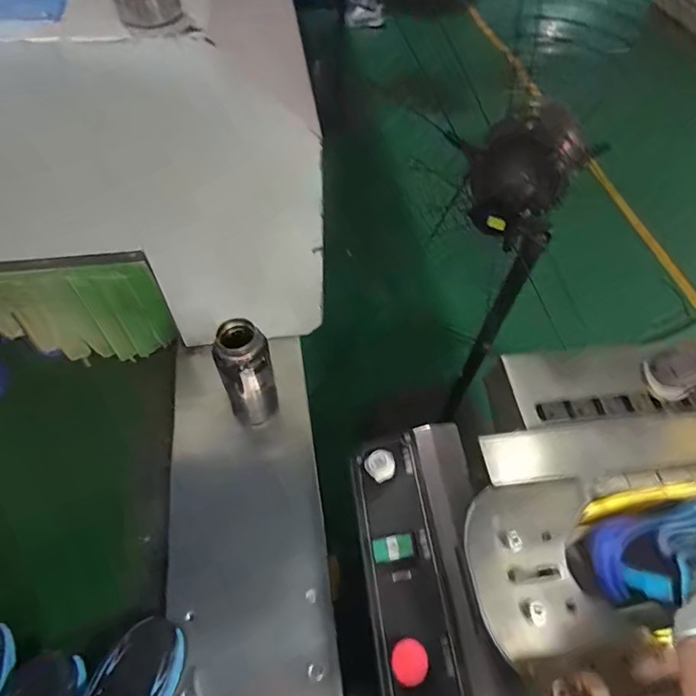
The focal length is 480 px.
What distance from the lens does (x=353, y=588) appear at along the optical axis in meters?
1.036

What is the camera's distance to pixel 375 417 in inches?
53.55

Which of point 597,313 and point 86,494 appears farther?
point 86,494

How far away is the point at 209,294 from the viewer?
929 mm

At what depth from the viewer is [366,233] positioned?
1440mm

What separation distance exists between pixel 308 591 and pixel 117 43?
0.747 meters

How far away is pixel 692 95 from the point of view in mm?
753

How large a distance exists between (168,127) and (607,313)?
2.888 ft

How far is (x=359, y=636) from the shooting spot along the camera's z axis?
94.8 centimetres

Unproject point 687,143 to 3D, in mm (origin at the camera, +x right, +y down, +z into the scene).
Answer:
(564, -340, 792)

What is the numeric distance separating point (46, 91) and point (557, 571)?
802 mm

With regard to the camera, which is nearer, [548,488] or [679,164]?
[548,488]

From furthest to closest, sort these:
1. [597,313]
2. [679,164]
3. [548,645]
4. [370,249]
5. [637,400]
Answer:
[370,249] > [597,313] > [679,164] > [637,400] > [548,645]

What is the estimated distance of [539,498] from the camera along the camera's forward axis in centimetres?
53.8

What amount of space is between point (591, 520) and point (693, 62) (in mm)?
697

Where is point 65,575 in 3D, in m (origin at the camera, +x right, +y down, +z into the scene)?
(-0.913, 0.735, 1.536)

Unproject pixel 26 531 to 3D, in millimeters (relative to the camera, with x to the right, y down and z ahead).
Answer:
(-1007, 575, 1490)

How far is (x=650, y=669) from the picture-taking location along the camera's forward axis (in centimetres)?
42.2

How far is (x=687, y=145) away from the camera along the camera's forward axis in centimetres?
79.3

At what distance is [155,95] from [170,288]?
405 millimetres

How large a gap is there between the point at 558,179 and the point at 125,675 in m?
0.925

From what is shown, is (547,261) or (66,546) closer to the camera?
(547,261)

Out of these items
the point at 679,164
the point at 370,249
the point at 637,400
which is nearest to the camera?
the point at 637,400
